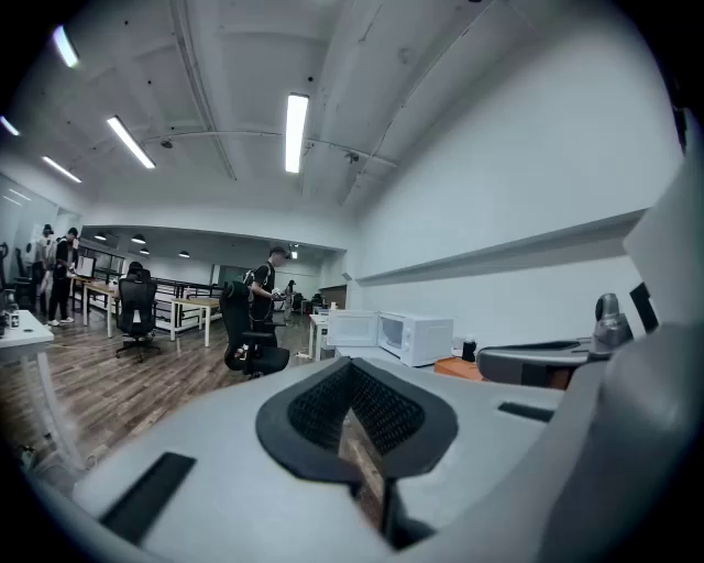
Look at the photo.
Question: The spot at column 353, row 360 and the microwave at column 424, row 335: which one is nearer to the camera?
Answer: spot at column 353, row 360

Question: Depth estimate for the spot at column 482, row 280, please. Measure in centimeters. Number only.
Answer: 115.7

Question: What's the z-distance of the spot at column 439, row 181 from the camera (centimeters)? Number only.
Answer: 146.6

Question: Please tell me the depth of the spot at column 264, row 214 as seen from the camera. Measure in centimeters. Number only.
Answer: 304.0

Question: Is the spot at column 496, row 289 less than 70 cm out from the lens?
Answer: no

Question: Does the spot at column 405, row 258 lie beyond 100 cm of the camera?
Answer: yes

